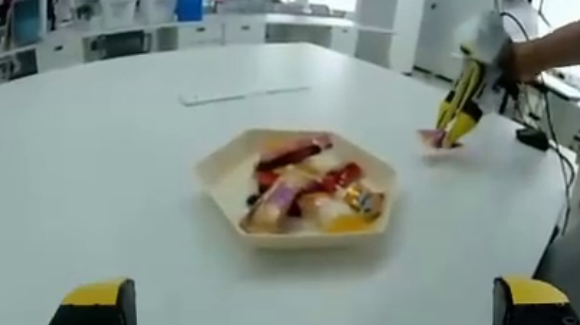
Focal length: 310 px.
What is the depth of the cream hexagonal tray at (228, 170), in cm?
33.2
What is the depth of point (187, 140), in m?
0.41
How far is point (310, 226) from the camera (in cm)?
27.7
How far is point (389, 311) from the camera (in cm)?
20.7
